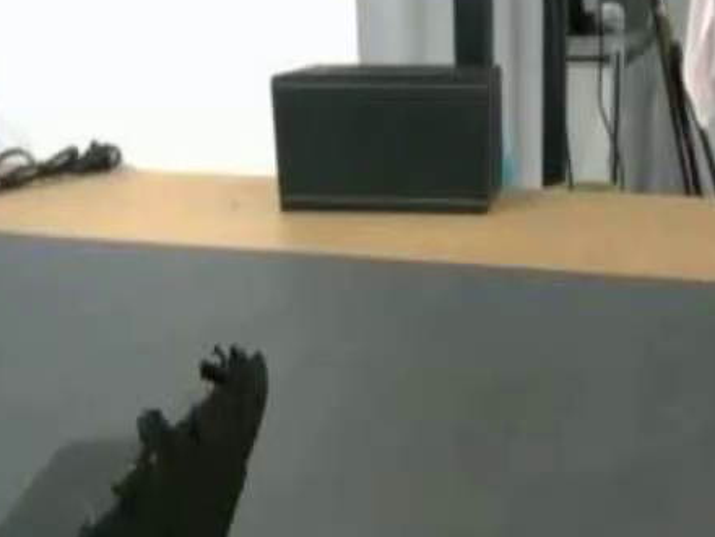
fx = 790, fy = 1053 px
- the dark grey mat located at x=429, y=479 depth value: 14.3 in
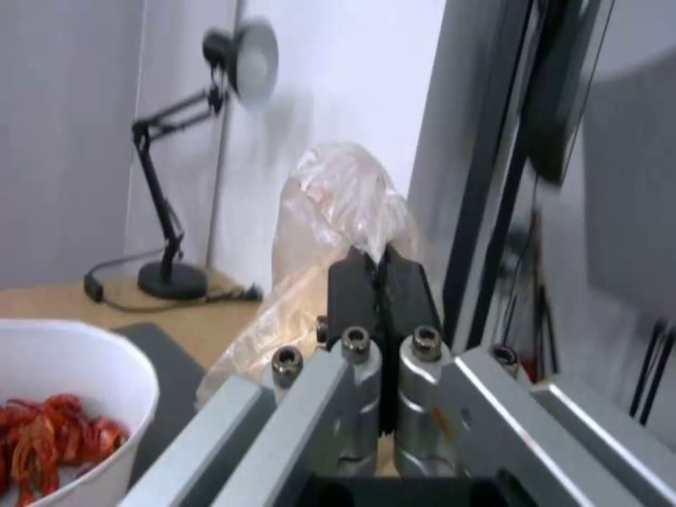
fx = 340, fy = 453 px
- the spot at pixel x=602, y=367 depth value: 87.1 in
